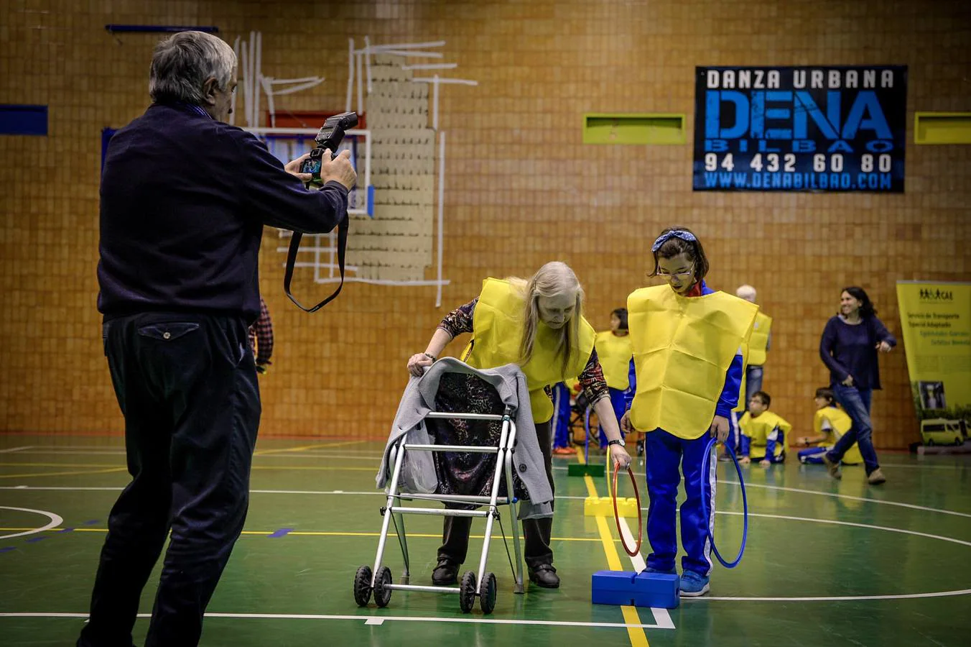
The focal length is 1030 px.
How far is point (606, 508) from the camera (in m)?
7.496
